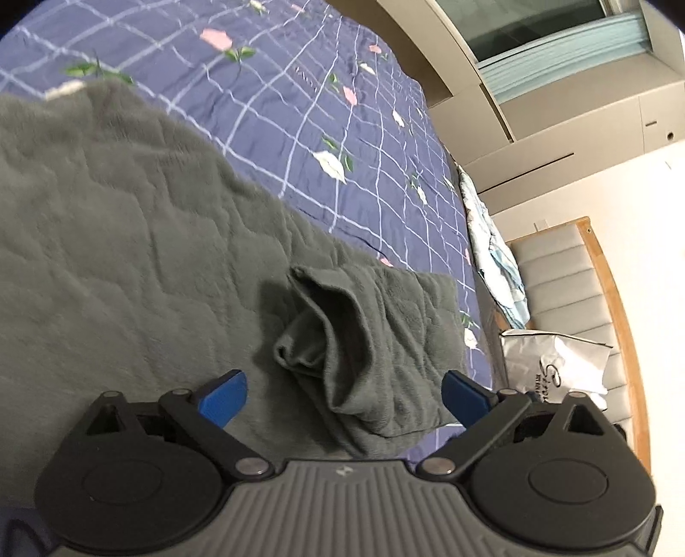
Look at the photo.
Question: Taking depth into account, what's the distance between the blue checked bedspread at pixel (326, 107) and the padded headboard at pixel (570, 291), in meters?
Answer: Just about 1.50 m.

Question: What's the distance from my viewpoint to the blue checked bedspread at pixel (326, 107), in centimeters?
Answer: The blue checked bedspread at pixel (326, 107) sits about 40 cm away.

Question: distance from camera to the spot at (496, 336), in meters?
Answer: Roughly 0.83 m from the viewpoint.

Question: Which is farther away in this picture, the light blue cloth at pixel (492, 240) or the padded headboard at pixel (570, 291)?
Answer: My answer is the padded headboard.

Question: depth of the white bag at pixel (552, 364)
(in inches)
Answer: It's 28 in away.

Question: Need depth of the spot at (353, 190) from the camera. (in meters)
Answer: It's 0.36 m away.

